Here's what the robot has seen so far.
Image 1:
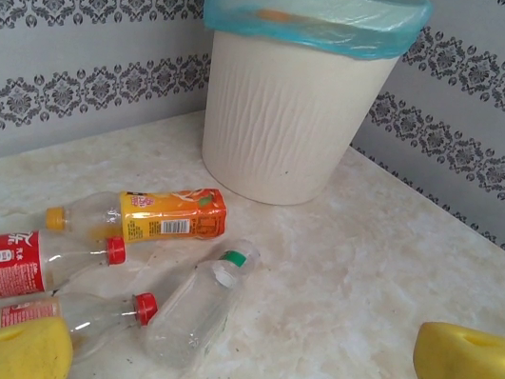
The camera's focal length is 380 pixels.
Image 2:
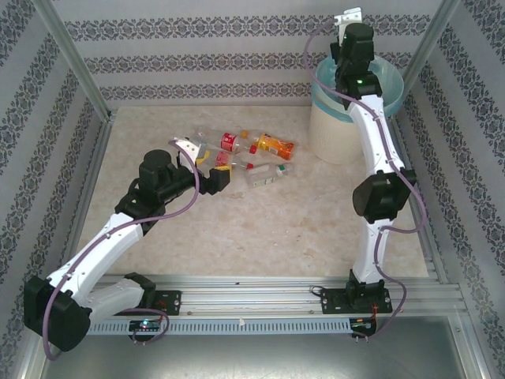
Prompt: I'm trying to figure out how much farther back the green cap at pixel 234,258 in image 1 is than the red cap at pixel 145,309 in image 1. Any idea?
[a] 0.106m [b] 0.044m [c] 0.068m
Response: c

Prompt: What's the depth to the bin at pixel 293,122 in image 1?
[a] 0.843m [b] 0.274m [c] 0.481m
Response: c

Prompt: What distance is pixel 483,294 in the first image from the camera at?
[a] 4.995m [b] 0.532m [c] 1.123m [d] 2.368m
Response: b

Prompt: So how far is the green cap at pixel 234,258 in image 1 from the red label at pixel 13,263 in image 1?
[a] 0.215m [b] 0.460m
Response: a

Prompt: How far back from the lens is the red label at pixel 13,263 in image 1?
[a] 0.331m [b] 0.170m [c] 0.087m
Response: a

